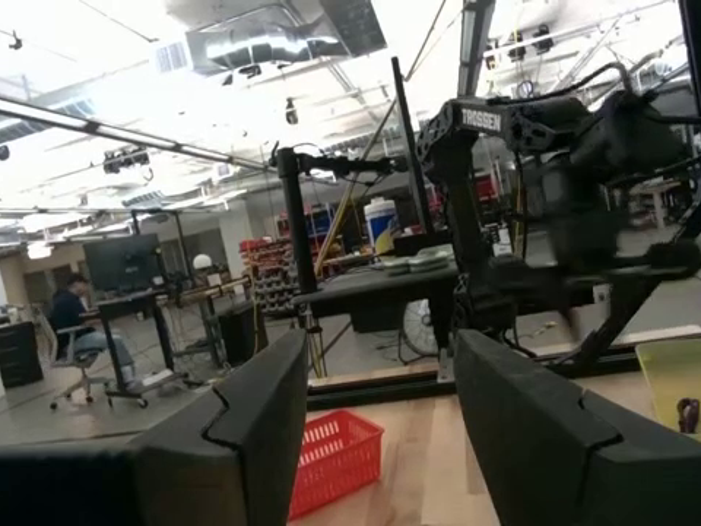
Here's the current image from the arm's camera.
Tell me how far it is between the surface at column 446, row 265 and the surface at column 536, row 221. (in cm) ~79.9 cm
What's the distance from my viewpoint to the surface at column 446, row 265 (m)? ~1.254 m
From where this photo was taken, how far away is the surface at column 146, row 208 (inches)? ~180.3 in
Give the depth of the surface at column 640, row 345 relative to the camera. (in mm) ~601 mm
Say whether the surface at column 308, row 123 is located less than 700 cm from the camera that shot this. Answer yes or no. yes
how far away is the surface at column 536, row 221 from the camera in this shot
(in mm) ~459 mm
